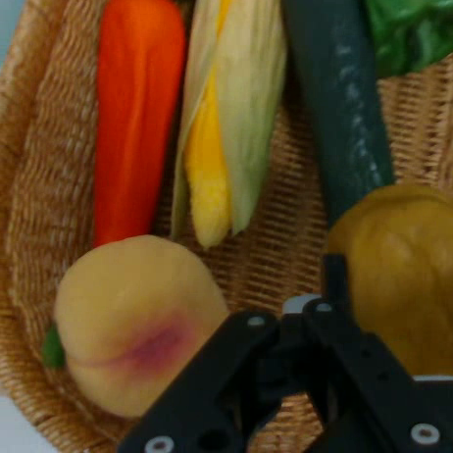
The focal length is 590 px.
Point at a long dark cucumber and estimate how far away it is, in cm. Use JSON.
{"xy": [337, 91], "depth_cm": 29.9}
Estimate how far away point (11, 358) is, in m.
0.280
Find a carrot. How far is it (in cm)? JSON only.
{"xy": [137, 111], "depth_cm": 30.6}
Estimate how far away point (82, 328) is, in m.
0.237
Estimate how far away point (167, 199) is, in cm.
33.4
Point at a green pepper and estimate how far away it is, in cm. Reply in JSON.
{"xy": [421, 16], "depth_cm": 30.8}
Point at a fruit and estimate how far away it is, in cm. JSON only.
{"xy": [406, 248], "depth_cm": 18.3}
